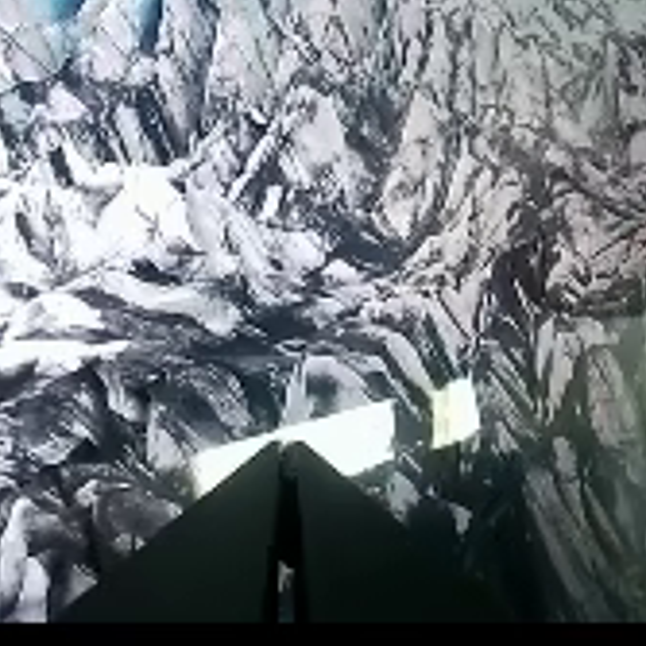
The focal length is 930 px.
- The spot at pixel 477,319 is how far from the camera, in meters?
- Estimated at 0.656 meters.
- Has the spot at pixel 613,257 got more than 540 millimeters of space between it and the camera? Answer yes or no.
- yes
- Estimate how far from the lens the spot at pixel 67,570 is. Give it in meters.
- I'd say 0.440 meters.
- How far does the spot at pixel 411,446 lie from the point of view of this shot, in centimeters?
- The depth is 60.0 centimeters.
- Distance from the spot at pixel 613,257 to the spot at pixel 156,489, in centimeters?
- I get 46.3 centimeters.
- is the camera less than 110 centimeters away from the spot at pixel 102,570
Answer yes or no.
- yes
